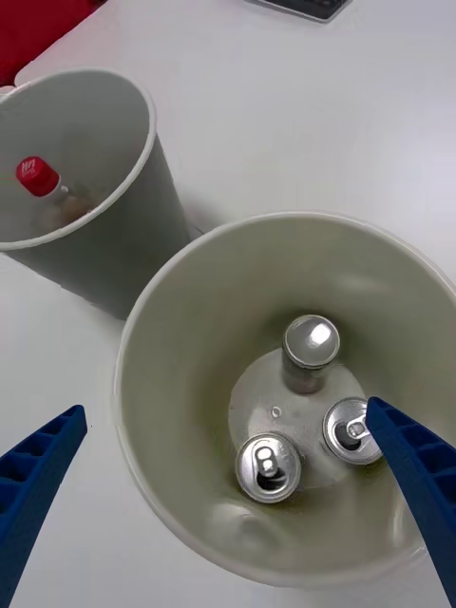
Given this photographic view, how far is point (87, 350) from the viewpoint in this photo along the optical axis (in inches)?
19.47

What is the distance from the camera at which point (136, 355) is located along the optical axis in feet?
0.789

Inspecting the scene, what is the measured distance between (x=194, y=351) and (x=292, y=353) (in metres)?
0.083

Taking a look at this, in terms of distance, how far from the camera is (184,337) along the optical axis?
29.4cm

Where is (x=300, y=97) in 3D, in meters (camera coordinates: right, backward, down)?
(0.123, -0.595, -0.337)

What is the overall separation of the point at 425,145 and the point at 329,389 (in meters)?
0.373

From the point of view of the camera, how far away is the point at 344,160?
1.742ft

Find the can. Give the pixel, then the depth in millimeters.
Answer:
(270, 465), 309 millimeters

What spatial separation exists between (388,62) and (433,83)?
0.276 feet

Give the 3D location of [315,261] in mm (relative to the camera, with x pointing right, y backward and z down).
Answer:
(68, -276, -33)

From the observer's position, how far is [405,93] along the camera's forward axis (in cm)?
55.8

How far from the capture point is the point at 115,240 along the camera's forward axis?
0.325 meters

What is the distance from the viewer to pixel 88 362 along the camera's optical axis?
487 millimetres

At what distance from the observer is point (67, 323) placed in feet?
1.696

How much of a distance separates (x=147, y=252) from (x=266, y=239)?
150mm

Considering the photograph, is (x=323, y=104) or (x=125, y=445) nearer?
(x=125, y=445)

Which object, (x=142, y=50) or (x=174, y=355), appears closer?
(x=174, y=355)

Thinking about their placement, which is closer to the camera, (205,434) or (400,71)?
(205,434)
